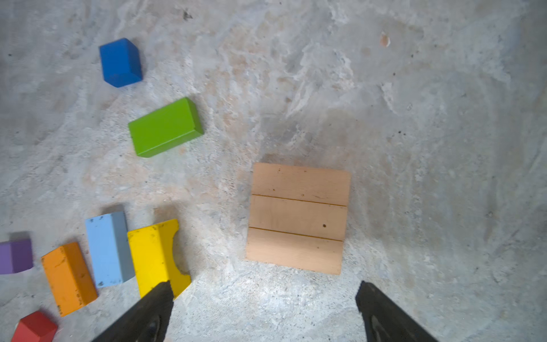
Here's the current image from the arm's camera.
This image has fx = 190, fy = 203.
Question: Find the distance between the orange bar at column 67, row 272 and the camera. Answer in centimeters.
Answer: Its depth is about 18.5 cm.

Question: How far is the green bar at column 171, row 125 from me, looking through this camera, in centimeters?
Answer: It's 16.6 cm away.

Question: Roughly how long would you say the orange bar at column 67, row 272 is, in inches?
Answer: I'd say 2.3 in.

